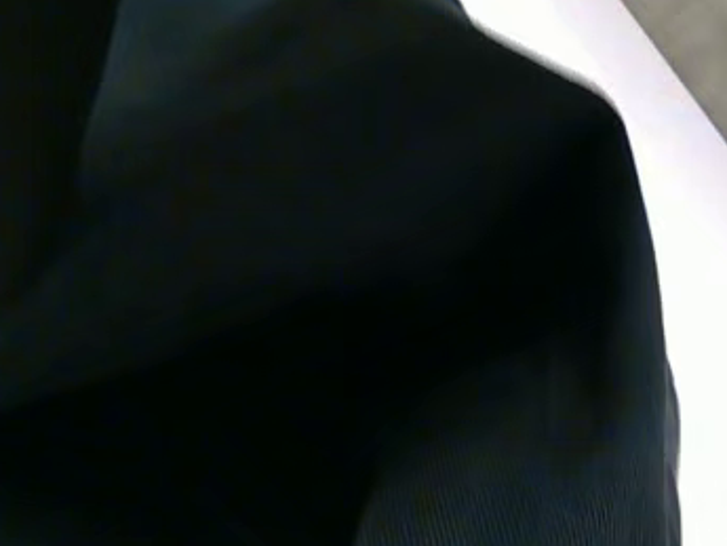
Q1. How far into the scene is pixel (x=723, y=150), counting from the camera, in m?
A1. approximately 0.625 m

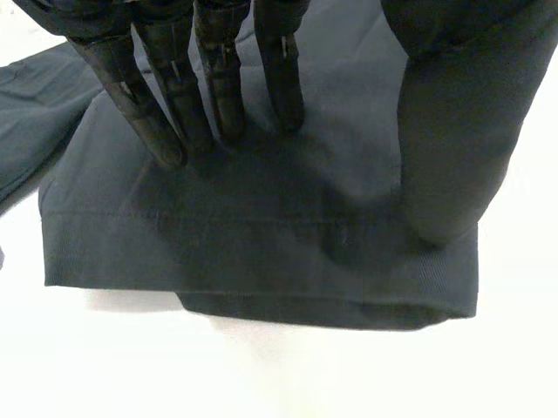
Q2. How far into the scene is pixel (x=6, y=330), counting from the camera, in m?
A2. approximately 0.267 m

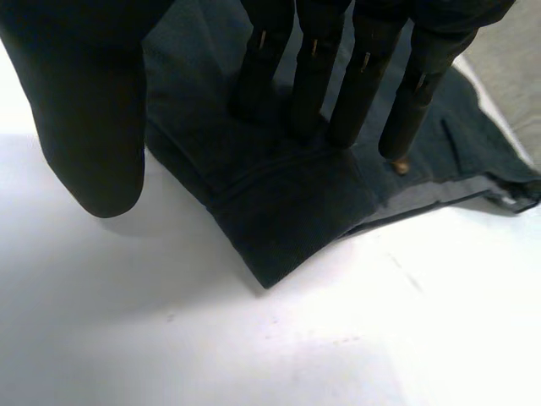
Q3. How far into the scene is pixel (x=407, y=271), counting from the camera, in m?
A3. approximately 0.329 m

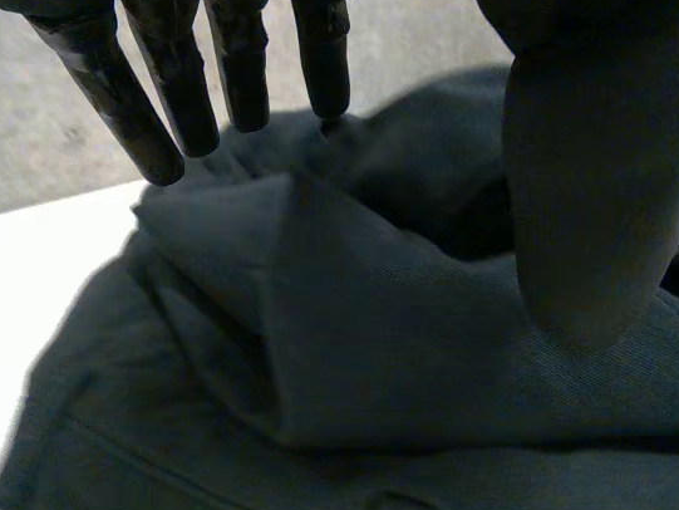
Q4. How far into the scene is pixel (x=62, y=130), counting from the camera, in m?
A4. approximately 0.598 m

